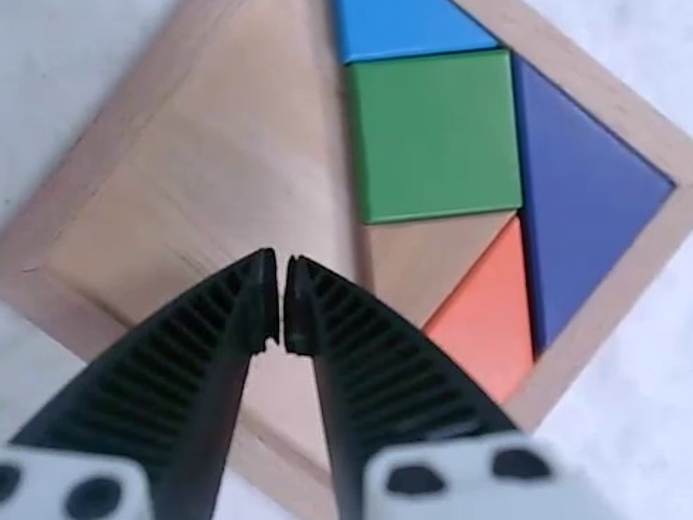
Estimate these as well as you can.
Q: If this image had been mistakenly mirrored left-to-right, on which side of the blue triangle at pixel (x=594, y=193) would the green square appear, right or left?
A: Right
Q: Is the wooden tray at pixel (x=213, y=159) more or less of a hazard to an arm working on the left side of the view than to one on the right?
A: More
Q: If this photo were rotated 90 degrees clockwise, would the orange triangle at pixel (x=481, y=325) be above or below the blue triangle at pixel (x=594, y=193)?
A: Above
